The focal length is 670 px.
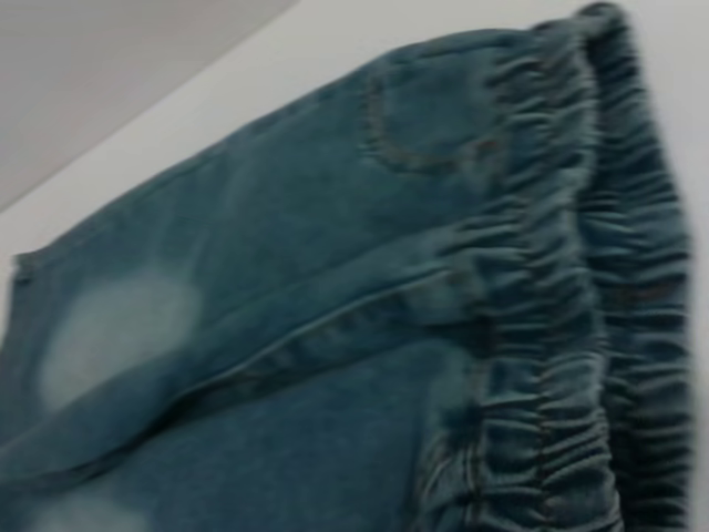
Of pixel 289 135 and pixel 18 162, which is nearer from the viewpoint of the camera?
pixel 289 135

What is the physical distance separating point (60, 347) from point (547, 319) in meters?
0.363

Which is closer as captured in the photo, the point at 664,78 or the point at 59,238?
the point at 664,78

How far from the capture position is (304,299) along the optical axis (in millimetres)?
286

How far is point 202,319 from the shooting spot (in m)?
0.372

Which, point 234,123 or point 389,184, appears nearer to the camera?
point 389,184

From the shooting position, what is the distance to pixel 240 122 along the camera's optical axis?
17.53 inches

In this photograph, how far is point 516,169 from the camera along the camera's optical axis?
10.46 inches

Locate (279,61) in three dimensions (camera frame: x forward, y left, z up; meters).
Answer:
(0.445, 0.054, 0.136)

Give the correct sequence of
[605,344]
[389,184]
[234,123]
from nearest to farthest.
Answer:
[605,344]
[389,184]
[234,123]

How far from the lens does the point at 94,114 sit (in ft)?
1.834

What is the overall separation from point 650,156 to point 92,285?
37.6cm

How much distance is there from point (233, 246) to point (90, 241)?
0.581 ft

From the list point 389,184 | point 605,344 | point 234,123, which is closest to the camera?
point 605,344

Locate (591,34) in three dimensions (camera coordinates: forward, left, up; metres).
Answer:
(0.268, -0.091, 0.092)

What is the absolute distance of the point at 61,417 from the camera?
375 mm

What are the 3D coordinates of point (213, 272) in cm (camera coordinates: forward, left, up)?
(38.4, 8.5, -0.3)

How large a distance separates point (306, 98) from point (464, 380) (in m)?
0.217

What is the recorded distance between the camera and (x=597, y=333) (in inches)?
8.74

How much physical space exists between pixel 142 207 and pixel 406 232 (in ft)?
0.800

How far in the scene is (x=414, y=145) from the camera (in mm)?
316

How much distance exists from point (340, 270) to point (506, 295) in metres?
0.073

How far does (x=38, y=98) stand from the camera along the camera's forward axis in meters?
0.542
